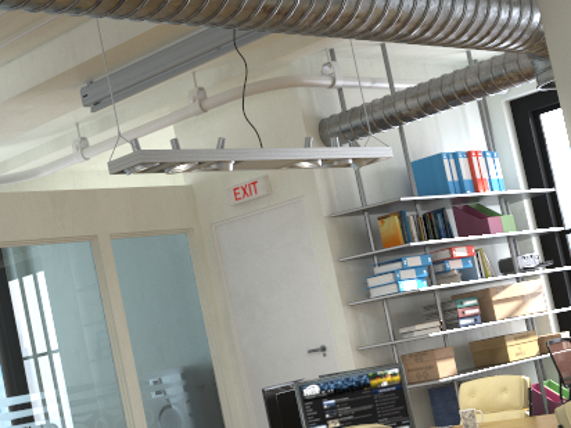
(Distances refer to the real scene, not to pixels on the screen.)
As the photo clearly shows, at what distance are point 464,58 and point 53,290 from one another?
592 cm

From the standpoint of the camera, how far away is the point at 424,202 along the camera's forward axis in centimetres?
1329

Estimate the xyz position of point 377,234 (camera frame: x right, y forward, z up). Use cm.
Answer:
(90, 1338, -23)

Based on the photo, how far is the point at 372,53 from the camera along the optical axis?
13772 millimetres

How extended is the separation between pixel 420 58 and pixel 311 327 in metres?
3.55

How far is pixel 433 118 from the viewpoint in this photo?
14787mm

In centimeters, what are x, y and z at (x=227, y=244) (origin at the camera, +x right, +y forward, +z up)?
(-61, 1344, -32)

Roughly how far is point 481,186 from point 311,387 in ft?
19.4

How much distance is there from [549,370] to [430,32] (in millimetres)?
7825

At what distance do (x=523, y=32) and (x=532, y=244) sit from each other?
6463 mm

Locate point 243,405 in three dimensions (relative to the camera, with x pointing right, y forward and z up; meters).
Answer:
(-0.43, 13.35, -2.04)

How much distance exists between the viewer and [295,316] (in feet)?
42.5

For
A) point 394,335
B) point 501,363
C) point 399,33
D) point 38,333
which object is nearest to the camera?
point 399,33

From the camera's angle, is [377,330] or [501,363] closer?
[377,330]

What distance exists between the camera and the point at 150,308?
12805mm

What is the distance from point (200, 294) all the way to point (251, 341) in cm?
75

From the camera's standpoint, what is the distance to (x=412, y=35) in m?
8.42

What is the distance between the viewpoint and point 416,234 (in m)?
13.0

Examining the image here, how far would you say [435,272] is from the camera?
13.3 meters

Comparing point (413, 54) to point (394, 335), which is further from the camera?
point (413, 54)

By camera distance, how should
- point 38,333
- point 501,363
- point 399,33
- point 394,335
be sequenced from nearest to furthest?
point 399,33
point 38,333
point 394,335
point 501,363

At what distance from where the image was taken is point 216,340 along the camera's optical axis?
13391 millimetres

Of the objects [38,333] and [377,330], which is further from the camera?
[377,330]
